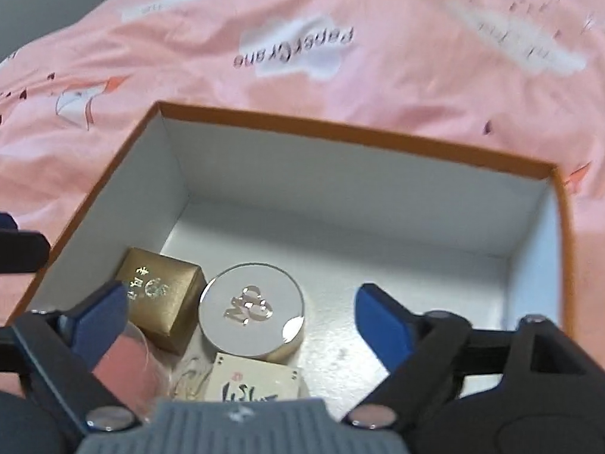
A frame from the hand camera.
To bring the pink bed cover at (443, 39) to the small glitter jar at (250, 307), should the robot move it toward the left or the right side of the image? left
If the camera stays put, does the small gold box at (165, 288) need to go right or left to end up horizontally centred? right
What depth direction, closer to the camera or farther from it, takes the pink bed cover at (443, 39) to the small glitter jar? closer
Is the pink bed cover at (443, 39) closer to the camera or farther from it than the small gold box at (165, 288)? farther
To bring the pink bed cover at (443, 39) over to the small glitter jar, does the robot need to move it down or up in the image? down
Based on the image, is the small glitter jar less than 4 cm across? No.
